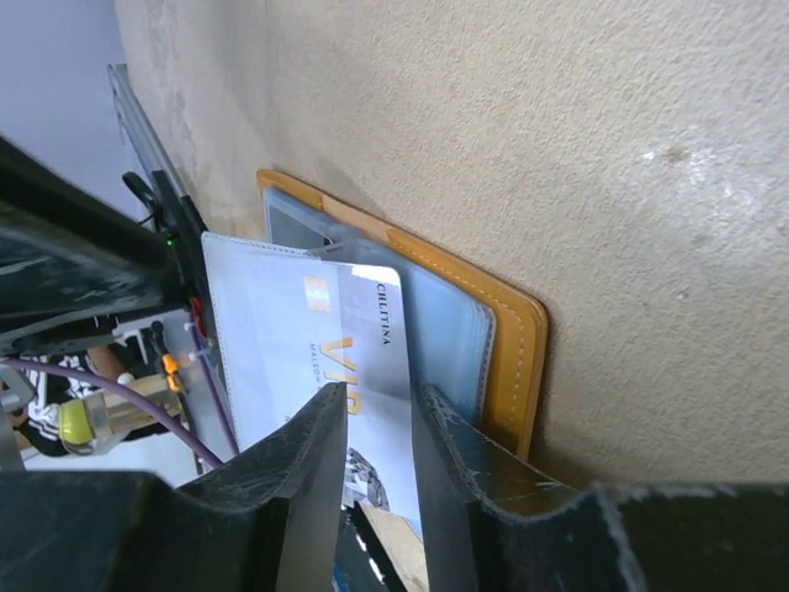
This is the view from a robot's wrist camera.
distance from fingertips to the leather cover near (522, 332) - 5.3 centimetres
